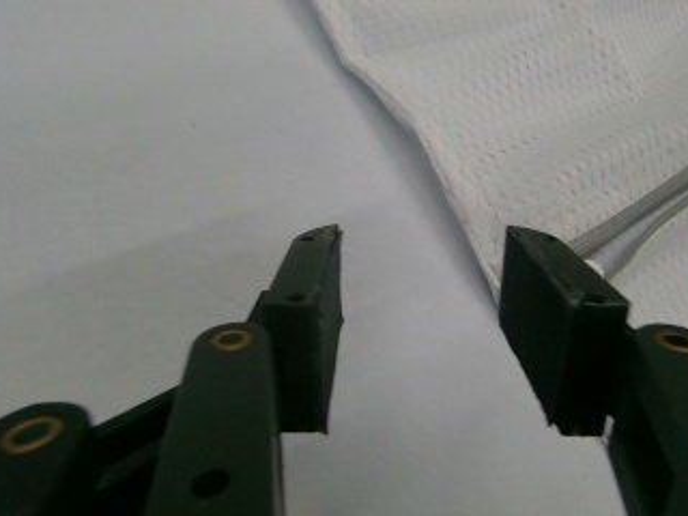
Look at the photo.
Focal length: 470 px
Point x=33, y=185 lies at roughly 15 cm from the camera.
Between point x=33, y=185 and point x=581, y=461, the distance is 19 cm.
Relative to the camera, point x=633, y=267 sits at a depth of 18 cm.
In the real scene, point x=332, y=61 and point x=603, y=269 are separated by 14 cm, point to point.
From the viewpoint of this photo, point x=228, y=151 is 17 cm away.
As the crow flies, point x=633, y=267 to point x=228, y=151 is 17 cm.
